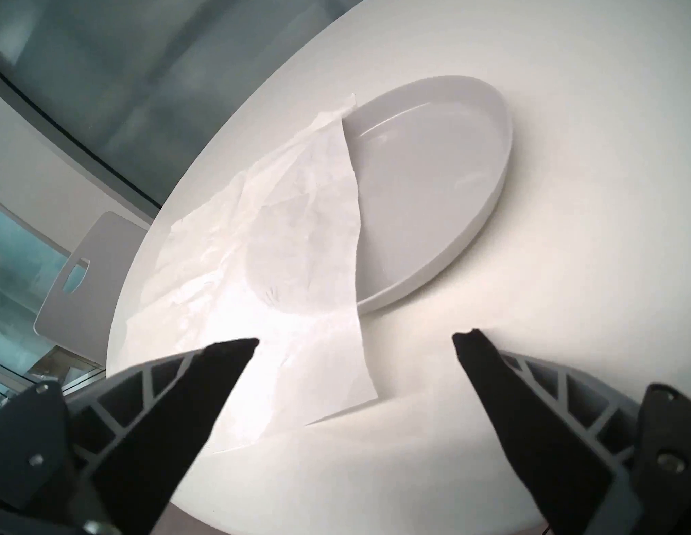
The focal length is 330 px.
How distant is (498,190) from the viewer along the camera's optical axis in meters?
0.14

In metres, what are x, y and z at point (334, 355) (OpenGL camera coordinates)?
(-0.006, -0.043, -0.160)

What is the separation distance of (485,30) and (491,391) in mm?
299

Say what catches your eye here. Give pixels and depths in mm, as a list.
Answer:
- plate [429, 172]: 187 mm

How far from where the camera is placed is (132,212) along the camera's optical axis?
1.13 m

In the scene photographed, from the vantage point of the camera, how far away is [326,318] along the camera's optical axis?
17.0cm

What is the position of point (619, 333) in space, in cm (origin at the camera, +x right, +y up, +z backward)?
(8.6, -2.1, -9.3)

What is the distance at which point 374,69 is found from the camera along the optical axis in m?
0.35

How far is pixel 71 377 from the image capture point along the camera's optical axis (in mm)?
2722

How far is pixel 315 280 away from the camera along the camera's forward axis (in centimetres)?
18.9

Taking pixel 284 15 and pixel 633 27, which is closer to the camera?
pixel 633 27

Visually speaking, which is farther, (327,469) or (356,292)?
(356,292)

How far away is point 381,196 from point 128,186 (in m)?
1.25

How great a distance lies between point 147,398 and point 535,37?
0.973ft

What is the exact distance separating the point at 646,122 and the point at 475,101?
9.2 cm

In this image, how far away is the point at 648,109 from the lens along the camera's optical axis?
0.12m

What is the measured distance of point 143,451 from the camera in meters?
0.07

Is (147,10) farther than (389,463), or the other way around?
(147,10)
